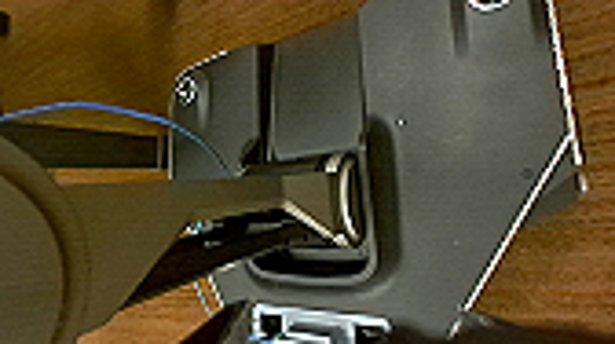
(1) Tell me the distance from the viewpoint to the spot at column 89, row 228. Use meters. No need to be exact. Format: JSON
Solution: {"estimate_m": 0.16}
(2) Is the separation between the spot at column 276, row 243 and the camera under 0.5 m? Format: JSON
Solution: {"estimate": true}
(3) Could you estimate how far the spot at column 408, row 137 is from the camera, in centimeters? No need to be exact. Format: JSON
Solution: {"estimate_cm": 44}
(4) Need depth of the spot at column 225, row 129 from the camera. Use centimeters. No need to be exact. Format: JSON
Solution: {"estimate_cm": 61}
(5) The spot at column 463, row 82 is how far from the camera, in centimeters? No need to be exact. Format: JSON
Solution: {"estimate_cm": 41}
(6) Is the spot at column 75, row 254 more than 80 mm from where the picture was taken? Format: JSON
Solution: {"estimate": true}
